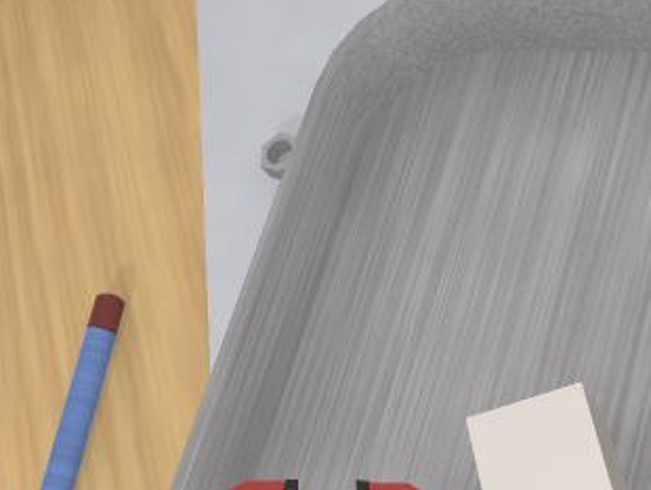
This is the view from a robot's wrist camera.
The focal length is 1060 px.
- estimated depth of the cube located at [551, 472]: 22.7cm
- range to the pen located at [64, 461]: 31.4cm
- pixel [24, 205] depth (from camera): 38.5cm
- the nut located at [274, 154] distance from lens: 34.0cm
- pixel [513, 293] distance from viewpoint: 28.2cm
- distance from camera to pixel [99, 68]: 40.1cm
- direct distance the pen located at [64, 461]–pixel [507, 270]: 14.2cm
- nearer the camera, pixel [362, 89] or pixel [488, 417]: Pixel [488, 417]
